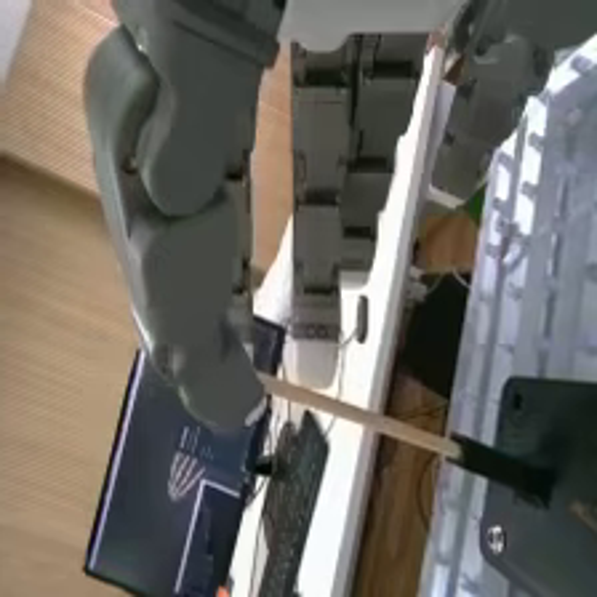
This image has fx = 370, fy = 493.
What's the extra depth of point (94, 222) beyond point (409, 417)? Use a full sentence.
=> Along the optical axis, point (94, 222) is offset behind point (409, 417) by 0.67 m.
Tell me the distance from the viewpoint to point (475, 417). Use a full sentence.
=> Along the camera's viewing axis, point (475, 417) is 0.22 m out.
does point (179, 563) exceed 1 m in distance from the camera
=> No
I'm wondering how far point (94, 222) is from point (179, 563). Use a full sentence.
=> The estimated distance from point (94, 222) to point (179, 563) is 2.07 m.
